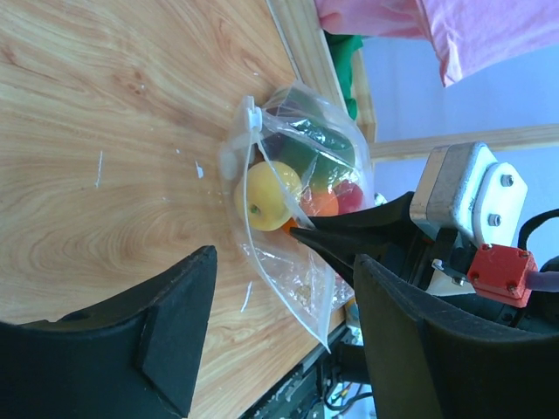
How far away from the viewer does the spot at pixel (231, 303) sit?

12.6 in

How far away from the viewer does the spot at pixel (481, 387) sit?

2.1 in

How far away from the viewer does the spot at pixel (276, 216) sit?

12.2 in

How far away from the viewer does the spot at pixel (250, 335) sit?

13.7 in

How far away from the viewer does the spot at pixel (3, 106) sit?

6.1 in

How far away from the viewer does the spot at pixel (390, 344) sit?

3.6 in

